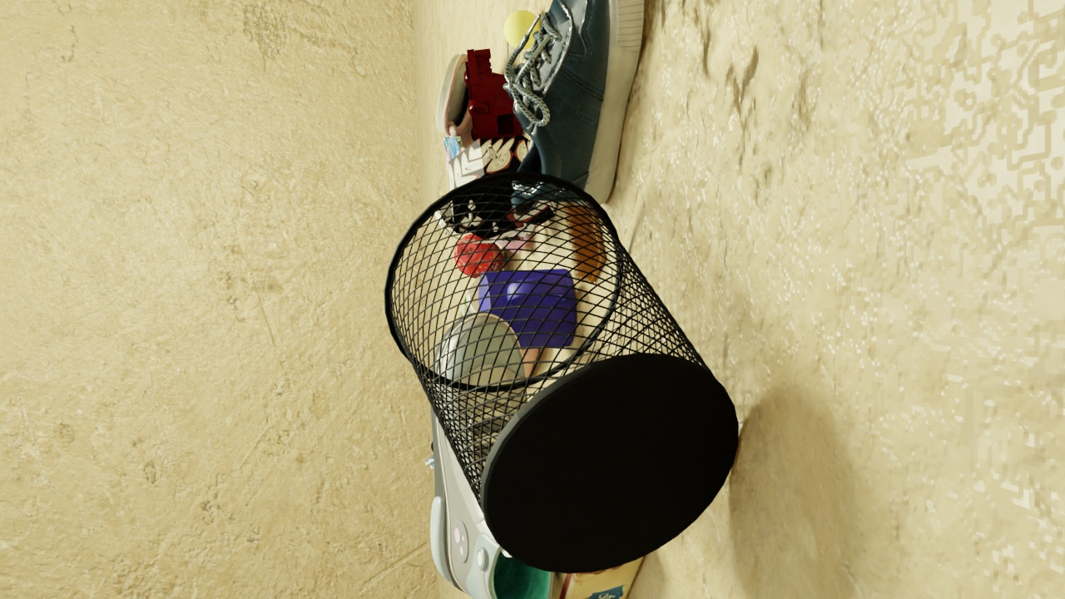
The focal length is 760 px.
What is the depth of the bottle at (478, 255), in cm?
105.6
